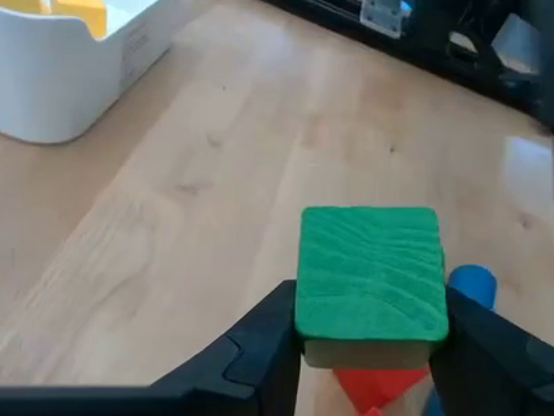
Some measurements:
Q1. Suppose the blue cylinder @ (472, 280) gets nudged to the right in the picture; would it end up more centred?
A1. no

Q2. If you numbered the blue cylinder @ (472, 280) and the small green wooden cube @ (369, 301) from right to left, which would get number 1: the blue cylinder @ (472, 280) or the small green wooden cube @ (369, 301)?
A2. the blue cylinder

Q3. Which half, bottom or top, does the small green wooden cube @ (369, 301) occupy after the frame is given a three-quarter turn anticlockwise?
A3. bottom

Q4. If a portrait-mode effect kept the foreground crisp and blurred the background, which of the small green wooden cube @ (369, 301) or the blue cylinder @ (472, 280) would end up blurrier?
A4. the blue cylinder

